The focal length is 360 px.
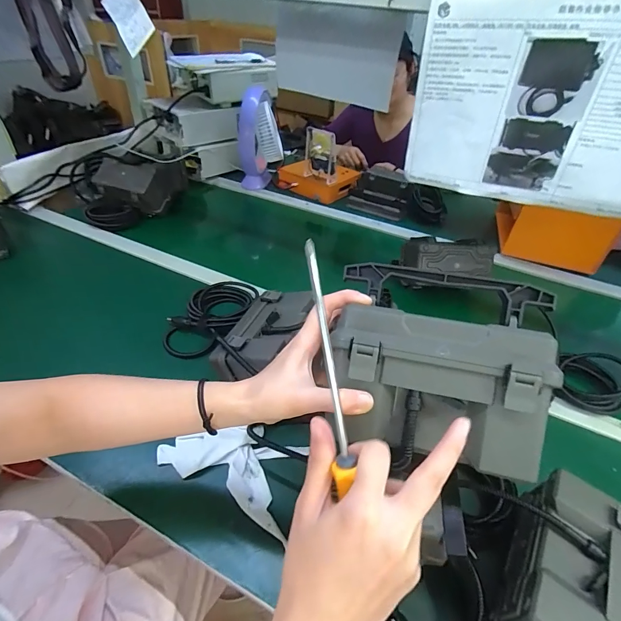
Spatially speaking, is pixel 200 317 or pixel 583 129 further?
pixel 200 317

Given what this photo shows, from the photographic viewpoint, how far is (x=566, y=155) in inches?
16.03

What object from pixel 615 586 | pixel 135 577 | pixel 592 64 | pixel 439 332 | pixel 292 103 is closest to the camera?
pixel 439 332

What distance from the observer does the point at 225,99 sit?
1123mm

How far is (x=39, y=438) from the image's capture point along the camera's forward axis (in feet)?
1.046

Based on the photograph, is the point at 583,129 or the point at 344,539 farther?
the point at 583,129

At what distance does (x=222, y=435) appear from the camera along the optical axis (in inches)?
18.98

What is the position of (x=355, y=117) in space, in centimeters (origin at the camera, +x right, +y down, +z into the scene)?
(16.4, -69.9, 131.0)

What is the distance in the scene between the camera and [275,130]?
1.089m

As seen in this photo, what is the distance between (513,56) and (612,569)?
0.506m

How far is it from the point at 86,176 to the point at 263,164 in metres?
0.506

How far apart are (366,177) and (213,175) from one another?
1.604ft

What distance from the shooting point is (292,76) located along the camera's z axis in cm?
90.3

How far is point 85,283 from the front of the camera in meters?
0.842

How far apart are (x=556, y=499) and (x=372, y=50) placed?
0.866 m

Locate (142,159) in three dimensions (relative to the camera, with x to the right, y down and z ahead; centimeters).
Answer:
(-46.9, -42.2, 100.8)

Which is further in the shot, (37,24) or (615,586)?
(37,24)

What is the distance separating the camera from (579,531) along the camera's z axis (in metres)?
0.345

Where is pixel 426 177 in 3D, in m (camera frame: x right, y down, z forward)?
(0.159, -0.183, 0.498)

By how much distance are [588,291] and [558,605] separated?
76.5 centimetres

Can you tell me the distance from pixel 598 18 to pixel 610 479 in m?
0.541

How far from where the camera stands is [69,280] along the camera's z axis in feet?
2.747

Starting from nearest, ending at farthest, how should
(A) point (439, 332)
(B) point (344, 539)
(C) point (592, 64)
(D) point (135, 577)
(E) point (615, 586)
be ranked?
(B) point (344, 539) < (A) point (439, 332) < (E) point (615, 586) < (C) point (592, 64) < (D) point (135, 577)
